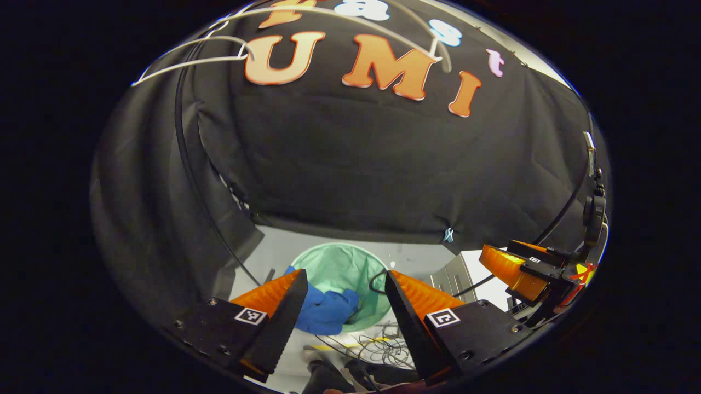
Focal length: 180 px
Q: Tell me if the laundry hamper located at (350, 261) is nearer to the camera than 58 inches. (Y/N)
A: Y
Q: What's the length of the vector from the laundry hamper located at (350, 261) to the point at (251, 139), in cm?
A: 80.1 centimetres
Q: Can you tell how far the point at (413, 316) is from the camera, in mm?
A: 78 millimetres
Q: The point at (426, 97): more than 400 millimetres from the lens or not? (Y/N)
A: Y
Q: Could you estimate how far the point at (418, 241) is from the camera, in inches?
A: 48.4 inches
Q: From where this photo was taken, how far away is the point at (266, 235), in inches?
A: 44.2 inches
